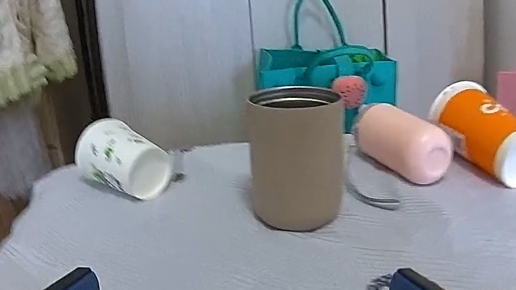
Suppose the frame gets spun around a half turn. Would the orange cup near (485, 132) then be to the right or left of the taupe metal cup near (296, 140)? -> left
From the camera's view, which side of the orange cup near (485, 132) should you push, right or left, to slide it away from the taupe metal cup near (296, 140)? -> left
